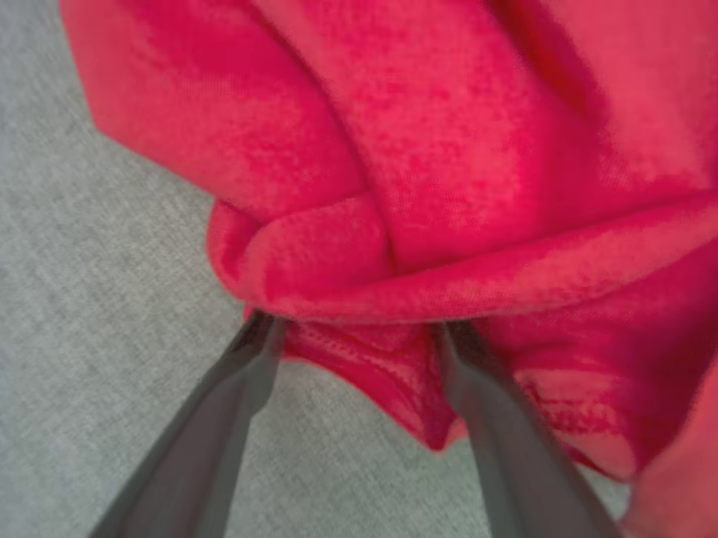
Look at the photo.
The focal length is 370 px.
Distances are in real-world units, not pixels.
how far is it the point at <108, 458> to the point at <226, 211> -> Approximately 8.1 centimeters.
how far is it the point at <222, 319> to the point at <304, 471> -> Approximately 4.6 centimeters.
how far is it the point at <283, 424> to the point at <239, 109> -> Approximately 7.8 centimeters.
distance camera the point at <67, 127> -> The depth is 9.3 centimeters.
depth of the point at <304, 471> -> The point at <304, 471> sits about 9.8 centimeters away.
